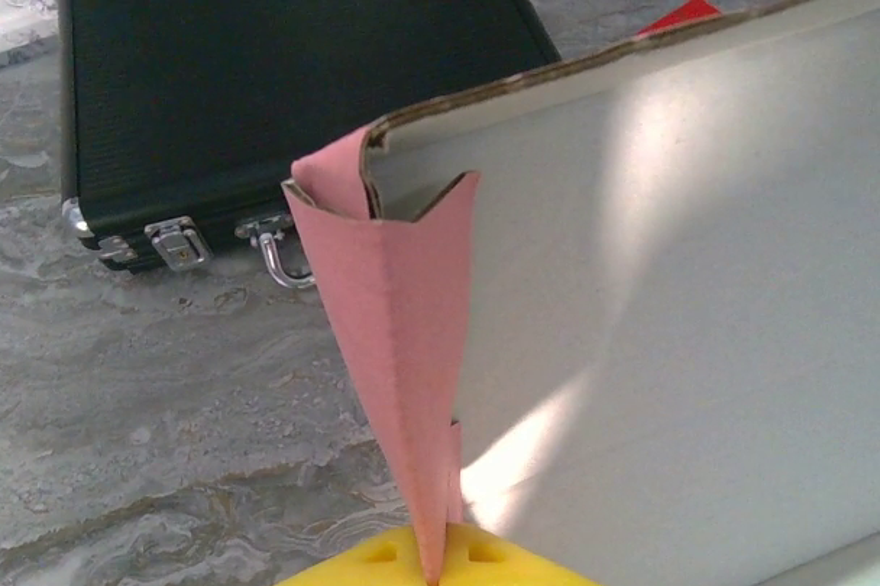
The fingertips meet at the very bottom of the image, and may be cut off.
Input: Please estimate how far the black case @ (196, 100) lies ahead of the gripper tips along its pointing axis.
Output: 0.288 meters ahead.
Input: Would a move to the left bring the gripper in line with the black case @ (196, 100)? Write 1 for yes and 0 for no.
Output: 1
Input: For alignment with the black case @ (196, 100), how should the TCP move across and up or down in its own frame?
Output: Move the gripper 0.137 meters to the left and 0.060 meters up.
